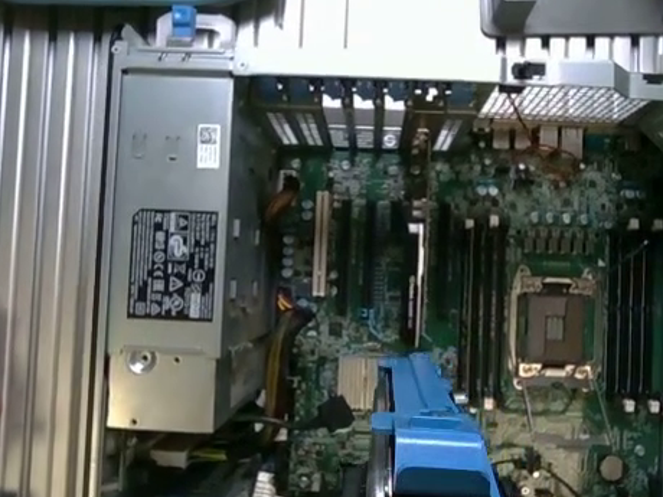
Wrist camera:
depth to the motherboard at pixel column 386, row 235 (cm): 47.7
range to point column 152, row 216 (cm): 33.9
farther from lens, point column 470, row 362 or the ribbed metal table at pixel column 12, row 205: ribbed metal table at pixel column 12, row 205
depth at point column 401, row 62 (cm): 33.1
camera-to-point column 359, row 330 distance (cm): 47.5
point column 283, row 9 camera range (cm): 51.2
